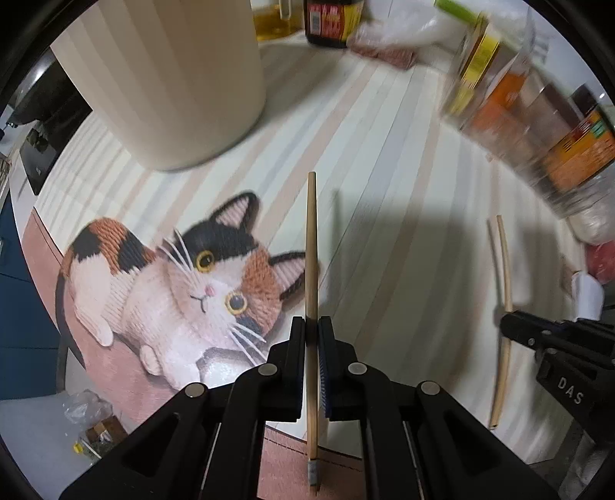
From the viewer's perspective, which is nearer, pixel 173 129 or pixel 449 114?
pixel 173 129

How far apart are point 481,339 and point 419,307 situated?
74 mm

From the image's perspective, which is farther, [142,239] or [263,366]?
[142,239]

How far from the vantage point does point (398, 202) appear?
0.183 m

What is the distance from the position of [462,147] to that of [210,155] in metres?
0.256

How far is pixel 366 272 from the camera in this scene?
0.558 feet

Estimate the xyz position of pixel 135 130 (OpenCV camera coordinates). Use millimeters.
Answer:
(-130, -96, 121)

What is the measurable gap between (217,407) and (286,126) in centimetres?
22.0

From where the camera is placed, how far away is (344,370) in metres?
0.079

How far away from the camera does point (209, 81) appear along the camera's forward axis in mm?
117

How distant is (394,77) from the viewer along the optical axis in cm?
21.9

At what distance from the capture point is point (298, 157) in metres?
0.190

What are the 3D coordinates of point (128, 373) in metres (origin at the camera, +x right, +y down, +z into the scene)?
(-0.161, 0.100, 0.146)

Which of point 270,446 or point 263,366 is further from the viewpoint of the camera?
point 270,446

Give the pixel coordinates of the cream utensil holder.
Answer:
[168, 77]

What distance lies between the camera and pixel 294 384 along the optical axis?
0.073 meters

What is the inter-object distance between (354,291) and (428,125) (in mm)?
195

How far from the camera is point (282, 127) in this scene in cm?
19.7
